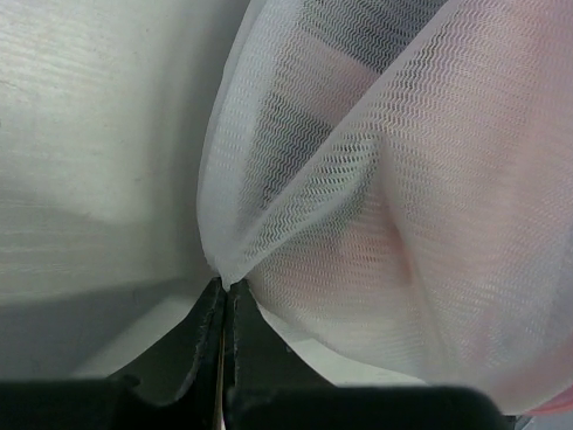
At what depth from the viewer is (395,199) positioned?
0.439ft

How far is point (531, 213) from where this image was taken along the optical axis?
5.47 inches

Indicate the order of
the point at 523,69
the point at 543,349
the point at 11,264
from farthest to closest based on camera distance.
the point at 543,349, the point at 523,69, the point at 11,264

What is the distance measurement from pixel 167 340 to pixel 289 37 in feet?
0.305

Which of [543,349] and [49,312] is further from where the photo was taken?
[543,349]

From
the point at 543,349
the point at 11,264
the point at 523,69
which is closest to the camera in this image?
the point at 11,264

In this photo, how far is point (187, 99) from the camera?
0.456 feet

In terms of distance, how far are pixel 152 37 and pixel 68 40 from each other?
0.024 m

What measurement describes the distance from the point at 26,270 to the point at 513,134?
0.138m

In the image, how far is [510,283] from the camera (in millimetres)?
143

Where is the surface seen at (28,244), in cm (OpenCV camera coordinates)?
(-6.5, 0.8, 11.1)

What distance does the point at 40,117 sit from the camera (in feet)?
0.352

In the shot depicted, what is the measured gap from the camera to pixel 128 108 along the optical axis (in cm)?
12.5

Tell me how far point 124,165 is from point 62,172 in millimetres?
18

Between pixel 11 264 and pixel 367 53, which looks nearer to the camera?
pixel 11 264

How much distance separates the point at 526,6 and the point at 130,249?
0.130 meters

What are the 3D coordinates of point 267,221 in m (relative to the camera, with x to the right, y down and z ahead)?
(-0.006, 0.002, 0.133)

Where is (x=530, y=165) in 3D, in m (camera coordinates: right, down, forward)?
(0.071, -0.015, 0.136)

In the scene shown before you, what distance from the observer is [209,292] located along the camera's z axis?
126 millimetres

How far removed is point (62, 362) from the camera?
0.124 meters

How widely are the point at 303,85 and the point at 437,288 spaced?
2.91 inches

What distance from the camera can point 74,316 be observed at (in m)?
0.124
